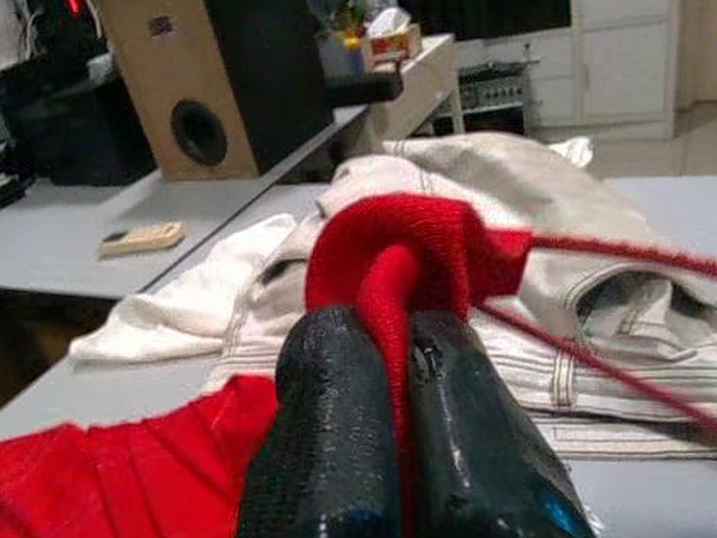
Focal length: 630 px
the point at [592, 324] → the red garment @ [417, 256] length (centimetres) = 38.4
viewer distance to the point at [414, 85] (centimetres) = 131.5
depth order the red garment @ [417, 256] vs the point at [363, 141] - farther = point at [363, 141]
